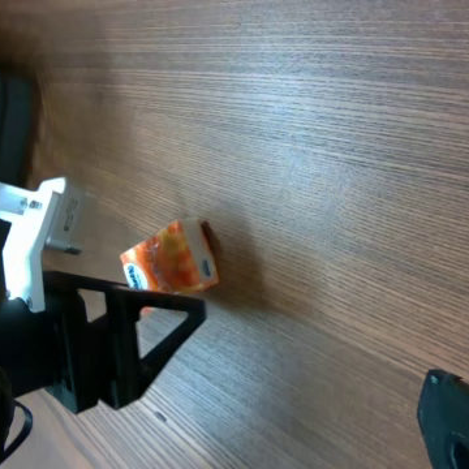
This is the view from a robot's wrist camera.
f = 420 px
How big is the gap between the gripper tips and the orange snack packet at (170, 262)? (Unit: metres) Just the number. 0.211
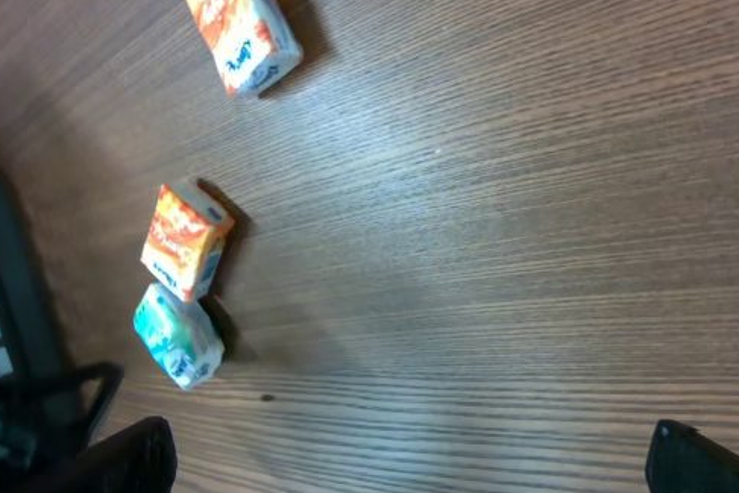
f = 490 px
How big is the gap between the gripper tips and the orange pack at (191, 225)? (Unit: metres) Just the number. 0.278
